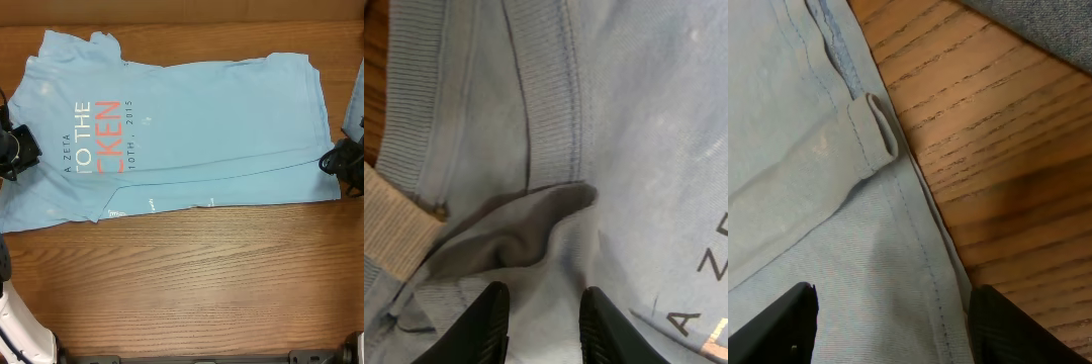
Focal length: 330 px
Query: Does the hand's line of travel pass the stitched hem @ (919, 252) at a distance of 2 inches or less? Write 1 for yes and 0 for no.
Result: 1
